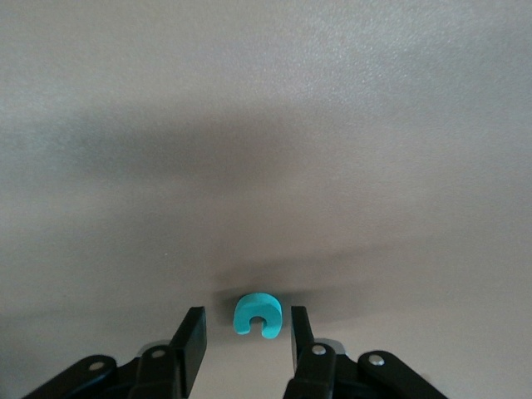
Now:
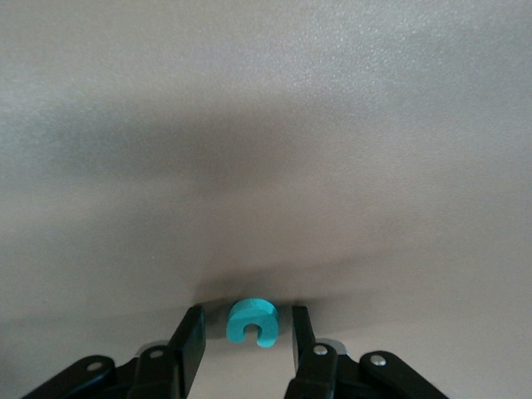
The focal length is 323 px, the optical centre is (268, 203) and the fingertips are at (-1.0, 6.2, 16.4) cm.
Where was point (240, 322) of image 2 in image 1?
[246, 314]
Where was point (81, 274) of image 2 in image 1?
[100, 270]
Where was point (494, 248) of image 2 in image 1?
[482, 247]
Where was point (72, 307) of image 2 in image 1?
[90, 300]
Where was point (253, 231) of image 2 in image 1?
[259, 229]
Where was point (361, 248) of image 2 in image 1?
[358, 245]
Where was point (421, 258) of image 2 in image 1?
[414, 256]
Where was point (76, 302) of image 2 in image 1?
[94, 296]
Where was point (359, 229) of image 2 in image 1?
[356, 228]
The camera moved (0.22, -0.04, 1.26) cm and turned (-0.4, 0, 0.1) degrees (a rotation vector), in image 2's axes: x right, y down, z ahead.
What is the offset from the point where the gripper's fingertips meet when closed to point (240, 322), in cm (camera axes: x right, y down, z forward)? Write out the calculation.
In image 1: (246, 314)
Lens distortion: small
With the camera's turn undone = (246, 314) rotated by (0.4, 0, -0.1) degrees = (246, 312)
Disparity in y = 312 − 322 = -10 px
Pixels from centre = 312 − 203 = 109 px
Depth = (focal length × move down − pixels from centre × move ahead) / disparity = (323 × (-0.04) − 109 × 1.26) / (-10) = (-12.92 − 137.34) / (-10) = -150.26 / (-10) = 15.0 cm
Right of the camera = (x − centre x) × depth / focal length = (240 − 268) × 15.0 / 323 = -1.3 cm
Down from the camera = (y − centre y) × depth / focal length = (322 − 203) × 15.0 / 323 = 5.5 cm
Offset = (right, down, depth) − fingertips = (-1.3, 5.5, 15.0) − (-1.0, 6.2, 16.4) = (-0.3, -0.7, -1.4) cm
Would the fingertips close on that exact spot? yes
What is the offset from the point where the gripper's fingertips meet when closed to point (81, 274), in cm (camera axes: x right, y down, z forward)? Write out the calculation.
In image 1: (100, 270)
Lens distortion: small
With the camera's turn undone = (100, 270) rotated by (0.4, 0, -0.1) degrees = (100, 268)
Disparity in x = 100 − 81 = 19 px
Pixels from centre = 100 − 268 = -168 px
Depth = (focal length × move right − pixels from centre × move ahead) / disparity = (323 × 0.22 − (-168) × 1.26) / 19 = (71.06 − (-211.68)) / 19 = 282.74 / 19 = 14.9 cm
Right of the camera = (x − centre x) × depth / focal length = (81 − 268) × 14.9 / 323 = -8.6 cm
Down from the camera = (y − centre y) × depth / focal length = (274 − 203) × 14.9 / 323 = 3.3 cm
Offset = (right, down, depth) − fingertips = (-8.6, 3.3, 14.9) − (-1.0, 6.2, 16.4) = (-7.6, -2.9, -1.5) cm
Would the fingertips close on that exact spot? no
